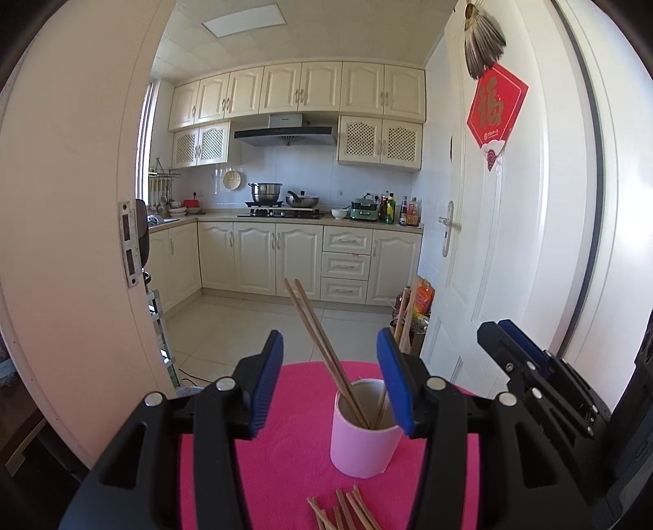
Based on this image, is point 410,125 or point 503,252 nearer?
point 503,252

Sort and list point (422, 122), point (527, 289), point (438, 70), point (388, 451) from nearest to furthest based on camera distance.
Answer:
point (388, 451) → point (527, 289) → point (438, 70) → point (422, 122)

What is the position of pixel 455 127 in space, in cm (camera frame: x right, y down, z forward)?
(54.6, -62.9, 85.4)

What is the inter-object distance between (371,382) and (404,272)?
1.851 metres

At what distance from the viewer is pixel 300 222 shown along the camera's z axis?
1991 mm

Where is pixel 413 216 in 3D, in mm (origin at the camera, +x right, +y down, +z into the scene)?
(692, -466, 1962)

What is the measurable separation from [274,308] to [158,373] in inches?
69.17

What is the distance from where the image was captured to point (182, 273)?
1.918 meters

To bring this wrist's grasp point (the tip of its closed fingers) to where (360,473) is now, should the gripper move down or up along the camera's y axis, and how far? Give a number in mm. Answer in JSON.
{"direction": "down", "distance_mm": 192}

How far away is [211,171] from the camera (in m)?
2.359

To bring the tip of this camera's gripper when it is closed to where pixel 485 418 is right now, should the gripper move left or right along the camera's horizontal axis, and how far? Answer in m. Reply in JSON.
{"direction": "right", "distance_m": 0.052}

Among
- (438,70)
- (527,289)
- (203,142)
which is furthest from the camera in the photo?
(203,142)

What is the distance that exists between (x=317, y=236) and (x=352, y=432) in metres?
1.869

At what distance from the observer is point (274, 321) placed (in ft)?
6.304

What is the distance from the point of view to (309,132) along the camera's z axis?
185.7 centimetres

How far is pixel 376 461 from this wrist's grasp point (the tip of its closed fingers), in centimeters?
19.0

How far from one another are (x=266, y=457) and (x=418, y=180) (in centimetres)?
223.6

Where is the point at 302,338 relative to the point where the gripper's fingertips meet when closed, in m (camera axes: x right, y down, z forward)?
(-0.191, 0.428, 1.600)

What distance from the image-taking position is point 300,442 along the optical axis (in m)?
0.271

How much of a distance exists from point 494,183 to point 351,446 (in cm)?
75.1

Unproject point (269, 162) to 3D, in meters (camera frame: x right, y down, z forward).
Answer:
(-0.592, -1.103, 2.289)

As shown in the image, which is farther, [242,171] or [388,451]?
[242,171]

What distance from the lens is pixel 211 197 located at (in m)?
2.465

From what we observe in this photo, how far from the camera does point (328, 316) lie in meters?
2.054

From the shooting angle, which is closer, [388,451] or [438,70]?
[388,451]

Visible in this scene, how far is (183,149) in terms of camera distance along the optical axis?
2087 mm

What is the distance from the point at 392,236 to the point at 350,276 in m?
0.475
